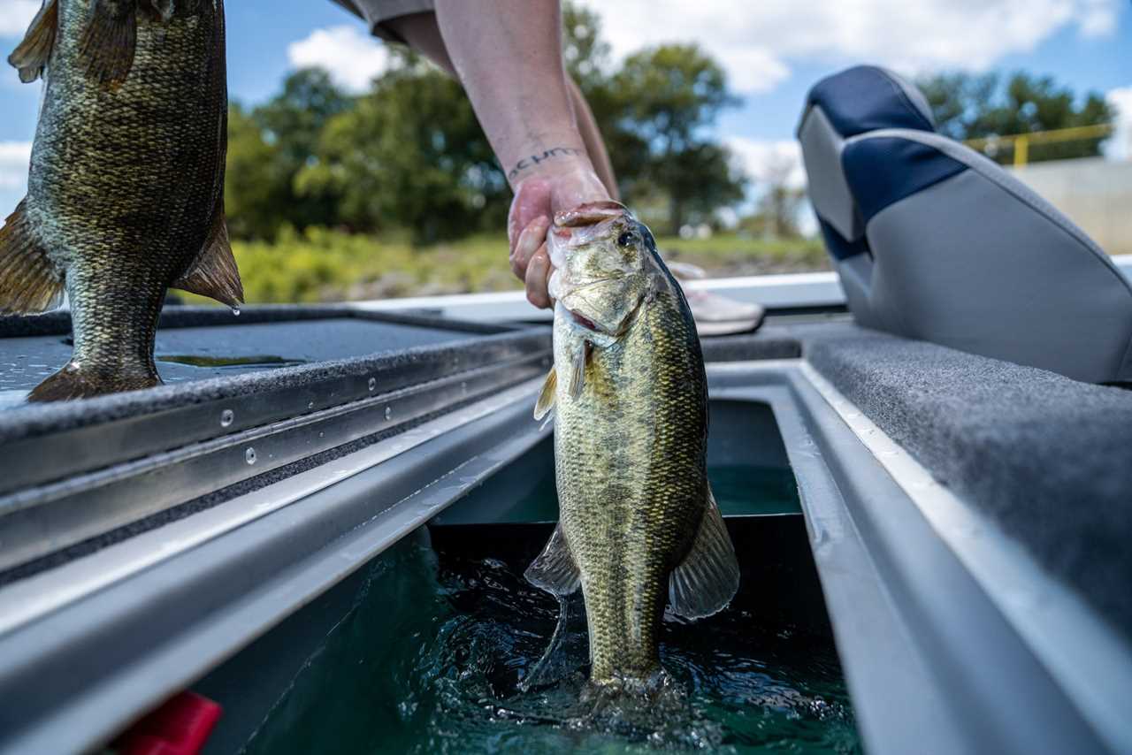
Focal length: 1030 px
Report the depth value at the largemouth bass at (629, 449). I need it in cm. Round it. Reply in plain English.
The camera is 81 centimeters from the largemouth bass at (629, 449).

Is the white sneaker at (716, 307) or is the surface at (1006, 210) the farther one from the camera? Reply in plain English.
The white sneaker at (716, 307) is further.

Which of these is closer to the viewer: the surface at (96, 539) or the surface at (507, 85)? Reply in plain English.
Should be the surface at (96, 539).

